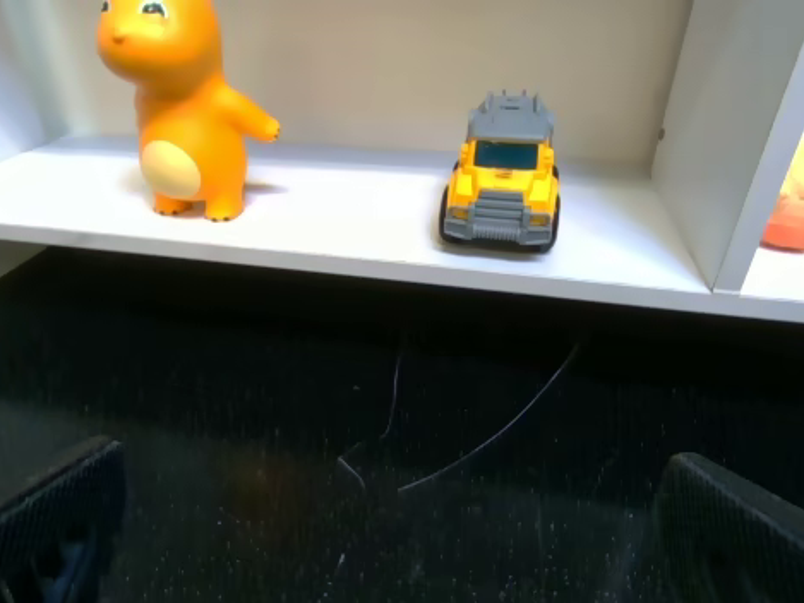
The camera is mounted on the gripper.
> Tell me the gap between the fingertips and the yellow toy truck at pixel (503, 202). Report lengths in inches.
8.5 inches.
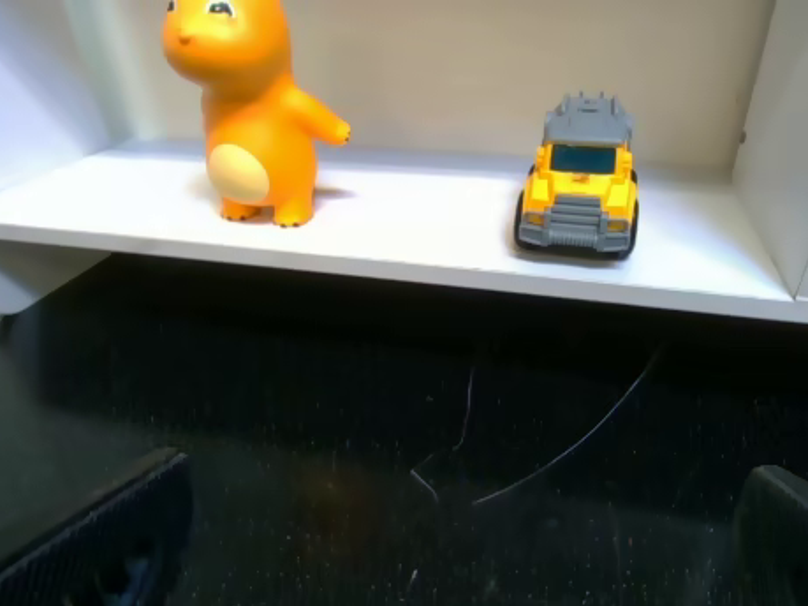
> Tell me the gap between the fingertips and the yellow toy truck at pixel (580, 208). Report lengths in inches.
8.5 inches.
